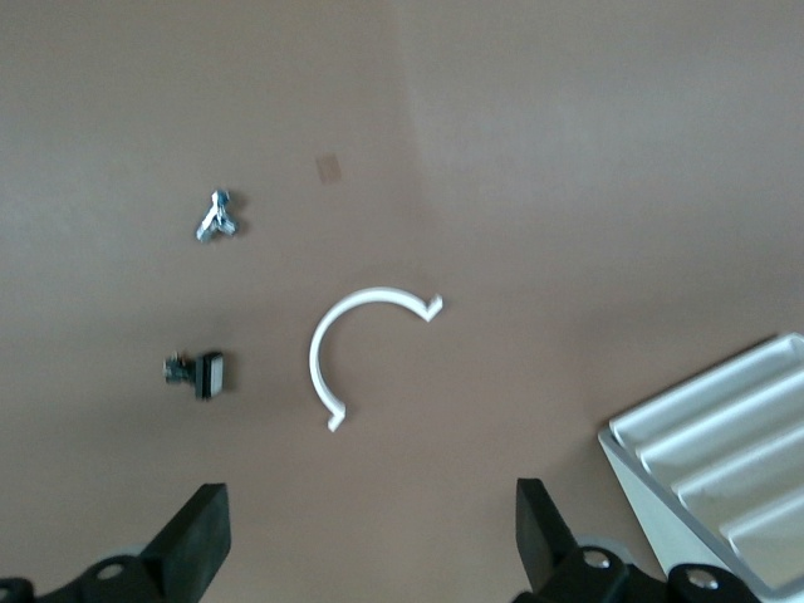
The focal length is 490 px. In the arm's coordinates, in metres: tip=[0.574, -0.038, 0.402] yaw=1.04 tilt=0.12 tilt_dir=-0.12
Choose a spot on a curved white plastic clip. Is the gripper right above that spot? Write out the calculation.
Curved white plastic clip: at (381, 294)
Spot straight below the gripper: (379, 292)
Error right in the picture ≈ 0.002 m
Error up in the picture ≈ -0.002 m
Picture right, in the arm's axes = (cos(yaw), sin(yaw)) = (cos(1.04), sin(1.04)) = (0.506, 0.862)
Picture up, in the arm's axes = (-sin(yaw), cos(yaw)) = (-0.862, 0.506)
Move = error right * picture right + error up * picture up = 0.002 * (0.506, 0.862) + (-0.002) * (-0.862, 0.506) = (0.003, 0.001) m
Target = tip + move = (0.574, -0.038) + (0.003, 0.001) = (0.577, -0.037) m
Distance to move = sqrt(0.003^2 + 0.001^2) = 0.003 m
Lined up (within 0.02 m)? 0.003 < 0.02, so yes
